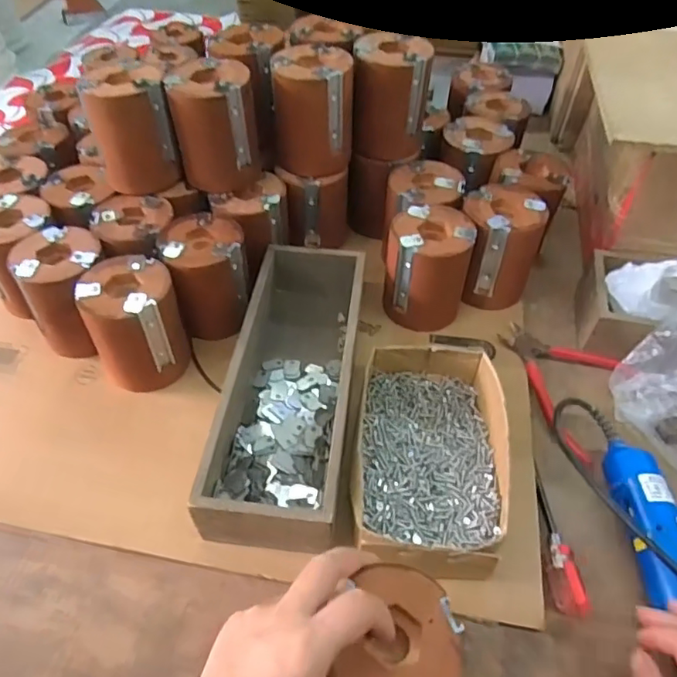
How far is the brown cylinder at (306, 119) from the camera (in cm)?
56.0
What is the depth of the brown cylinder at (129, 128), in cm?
54.0
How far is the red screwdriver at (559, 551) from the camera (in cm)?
41.5
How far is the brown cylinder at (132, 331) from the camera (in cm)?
49.7
